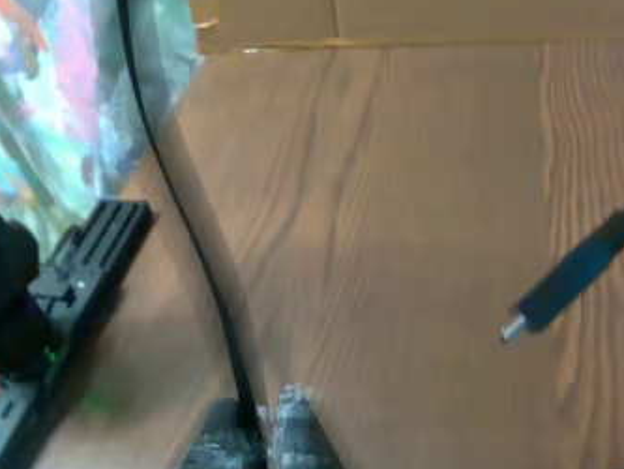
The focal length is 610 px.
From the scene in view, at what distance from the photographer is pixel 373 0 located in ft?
2.669

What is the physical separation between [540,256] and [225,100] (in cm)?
44.9

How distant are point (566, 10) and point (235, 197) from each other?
0.468m

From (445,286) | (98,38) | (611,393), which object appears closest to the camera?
(611,393)

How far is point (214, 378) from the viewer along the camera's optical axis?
49.1 cm

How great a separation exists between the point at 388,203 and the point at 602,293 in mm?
204

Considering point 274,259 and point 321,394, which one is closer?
point 321,394

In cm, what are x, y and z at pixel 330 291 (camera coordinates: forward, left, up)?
(54.4, -1.5, -5.1)

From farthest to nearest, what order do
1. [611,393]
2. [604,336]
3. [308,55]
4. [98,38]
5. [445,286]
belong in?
[98,38] > [308,55] > [445,286] > [604,336] > [611,393]

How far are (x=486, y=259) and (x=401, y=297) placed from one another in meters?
0.083

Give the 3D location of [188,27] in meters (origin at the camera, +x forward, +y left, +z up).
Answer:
(0.902, 0.187, 0.312)

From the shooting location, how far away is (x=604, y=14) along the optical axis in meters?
0.766

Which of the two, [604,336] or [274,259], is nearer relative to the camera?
[604,336]

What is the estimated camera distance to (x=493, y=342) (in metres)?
0.486

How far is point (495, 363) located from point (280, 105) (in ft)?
1.434

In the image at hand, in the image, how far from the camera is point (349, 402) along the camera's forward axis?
463mm

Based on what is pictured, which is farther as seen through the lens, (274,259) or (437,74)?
(437,74)

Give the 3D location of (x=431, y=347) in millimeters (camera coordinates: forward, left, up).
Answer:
(490, -92, -89)

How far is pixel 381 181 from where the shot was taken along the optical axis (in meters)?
0.642

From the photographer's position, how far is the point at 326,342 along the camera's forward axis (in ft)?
1.652

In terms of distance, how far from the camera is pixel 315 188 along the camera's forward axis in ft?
2.126

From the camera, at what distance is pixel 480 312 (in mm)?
508

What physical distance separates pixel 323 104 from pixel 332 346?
366 mm
